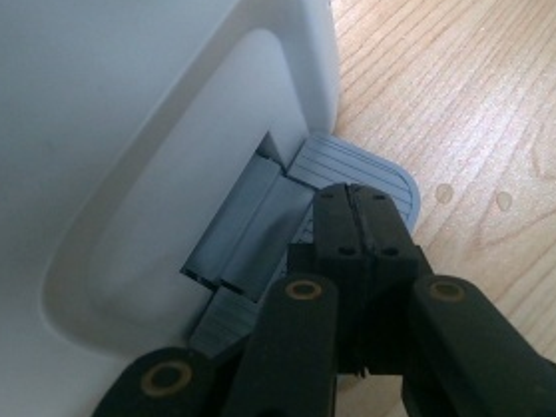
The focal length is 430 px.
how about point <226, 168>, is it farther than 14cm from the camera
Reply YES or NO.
NO
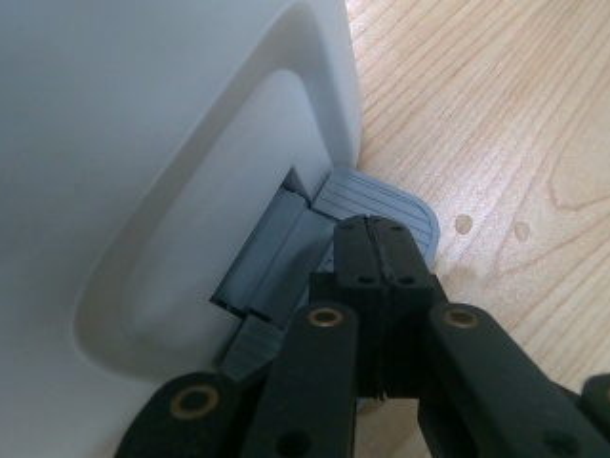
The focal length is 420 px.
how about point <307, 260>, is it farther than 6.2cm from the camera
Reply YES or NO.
YES
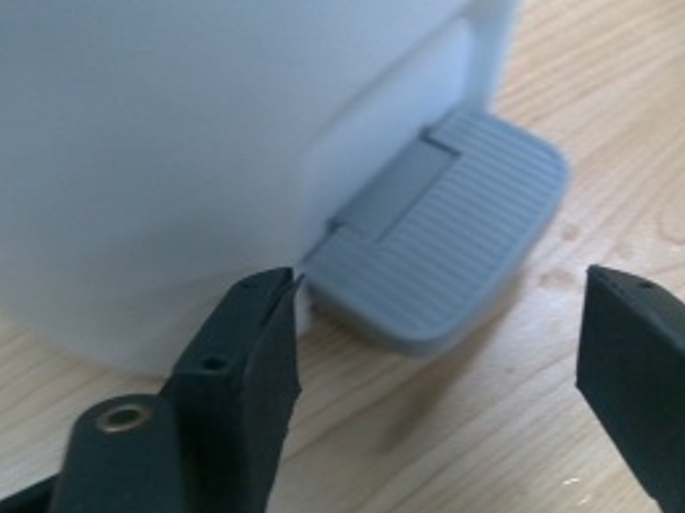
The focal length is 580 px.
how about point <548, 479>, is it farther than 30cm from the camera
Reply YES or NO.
NO
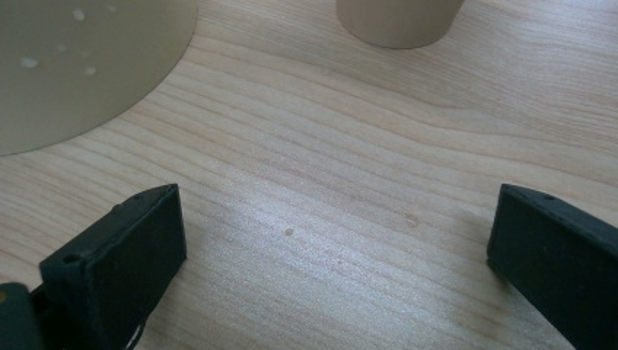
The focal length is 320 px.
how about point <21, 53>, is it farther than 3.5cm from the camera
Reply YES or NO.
YES
